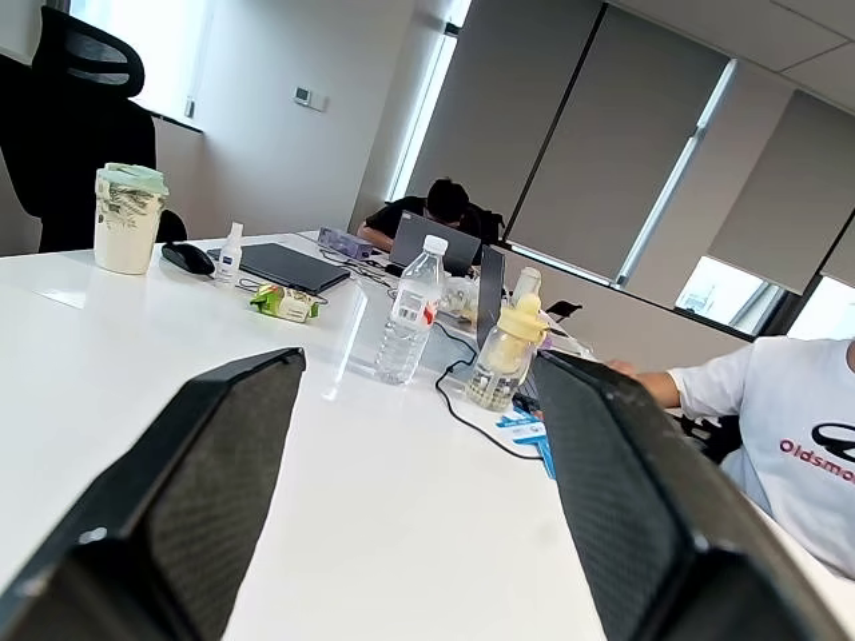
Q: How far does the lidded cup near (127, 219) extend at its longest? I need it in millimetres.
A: 172 mm
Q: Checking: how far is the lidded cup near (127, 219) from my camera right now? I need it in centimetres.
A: 61.3 cm
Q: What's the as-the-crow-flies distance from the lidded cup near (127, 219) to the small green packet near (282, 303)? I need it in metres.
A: 0.251 m
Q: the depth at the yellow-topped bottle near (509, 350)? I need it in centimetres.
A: 66.7 cm
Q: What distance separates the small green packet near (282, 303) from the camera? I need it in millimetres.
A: 714 mm
